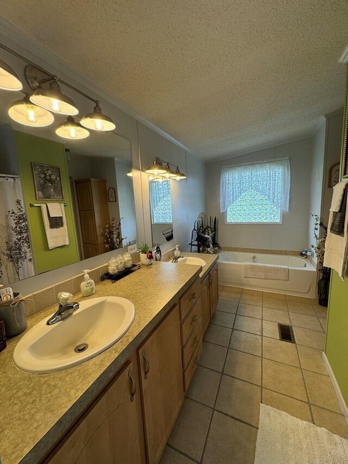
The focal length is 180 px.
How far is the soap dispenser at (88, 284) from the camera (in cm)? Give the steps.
Opposite edges: (85, 269), (89, 296)
Real size ≈ 17.2 cm
Apparent size = √((89 - 85)² + (296 - 269)²) = 27 px
Depth = focal length · real size / apparent size = 180 · 17.2 / 27 = 114.7 cm
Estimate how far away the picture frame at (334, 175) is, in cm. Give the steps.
Opposite edges: (334, 164), (332, 188)
Real size ≈ 30.9 cm
Apparent size = √((334 - 332)² + (188 - 164)²) = 24 px
Depth = focal length · real size / apparent size = 180 · 30.9 / 24 = 231.8 cm
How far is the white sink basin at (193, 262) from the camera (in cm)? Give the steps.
Opposite edges: (178, 259), (206, 265)
Real size ≈ 34.4 cm
Apparent size = √((206 - 178)² + (265 - 259)²) = 29 px
Depth = focal length · real size / apparent size = 180 · 34.4 / 29 = 213.5 cm
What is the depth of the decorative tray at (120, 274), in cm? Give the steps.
Opposite edges: (100, 280), (140, 267)
Real size ≈ 33.0 cm
Apparent size = √((140 - 100)² + (280 - 267)²) = 42 px
Depth = focal length · real size / apparent size = 180 · 33.0 / 42 = 141.4 cm
